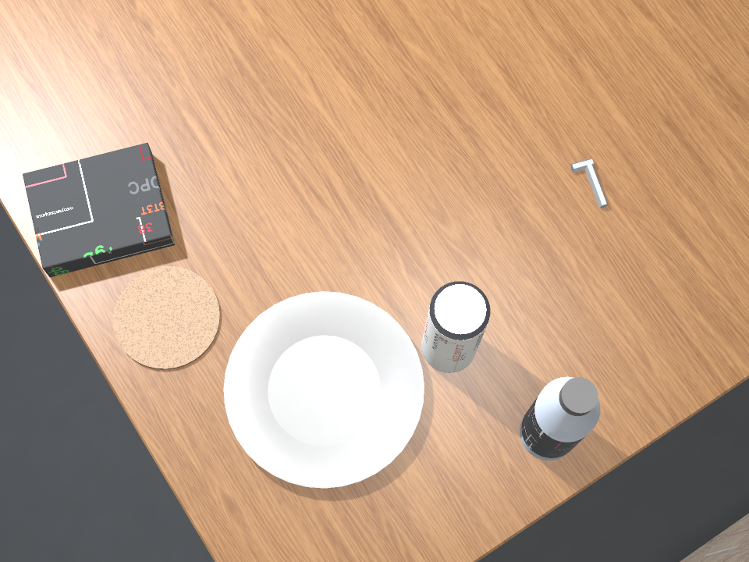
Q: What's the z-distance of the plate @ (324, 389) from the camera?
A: 115.2 cm or so.
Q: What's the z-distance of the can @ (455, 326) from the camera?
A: 103.8 cm or so.
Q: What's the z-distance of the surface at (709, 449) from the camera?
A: 209.9 cm or so.
